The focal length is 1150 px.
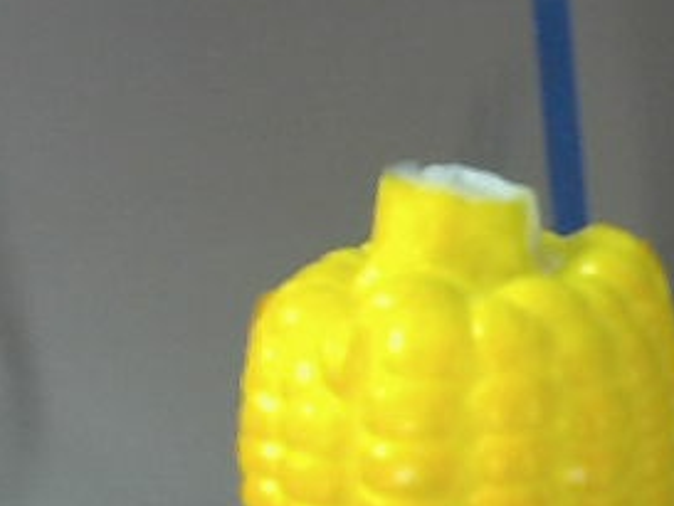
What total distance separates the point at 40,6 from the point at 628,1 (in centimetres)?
15.7

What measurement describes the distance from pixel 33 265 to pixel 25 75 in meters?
0.05

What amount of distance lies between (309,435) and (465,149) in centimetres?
21.2

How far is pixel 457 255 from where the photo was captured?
0.11 meters

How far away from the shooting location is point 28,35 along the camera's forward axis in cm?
32.0

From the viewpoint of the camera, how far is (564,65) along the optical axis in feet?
1.03

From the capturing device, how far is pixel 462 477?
0.346 ft

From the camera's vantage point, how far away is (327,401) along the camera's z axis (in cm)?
11.0

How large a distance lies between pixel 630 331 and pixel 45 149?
23.7 cm

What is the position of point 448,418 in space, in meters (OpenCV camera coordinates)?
(0.010, 0.015, 0.105)

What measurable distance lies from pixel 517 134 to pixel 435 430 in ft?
0.71

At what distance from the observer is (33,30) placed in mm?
320

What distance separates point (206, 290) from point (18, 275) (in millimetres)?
52

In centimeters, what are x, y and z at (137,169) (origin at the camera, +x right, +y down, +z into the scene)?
(-5.4, -2.2, 31.8)

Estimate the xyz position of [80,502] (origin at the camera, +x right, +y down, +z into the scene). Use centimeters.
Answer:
(-7.2, 7.0, 31.9)

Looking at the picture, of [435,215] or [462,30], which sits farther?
[462,30]

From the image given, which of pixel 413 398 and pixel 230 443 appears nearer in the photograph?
pixel 413 398

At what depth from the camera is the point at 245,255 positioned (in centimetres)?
31.7

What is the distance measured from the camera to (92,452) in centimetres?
31.8

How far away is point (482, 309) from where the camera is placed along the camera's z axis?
109 millimetres

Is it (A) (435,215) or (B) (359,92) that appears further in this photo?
(B) (359,92)
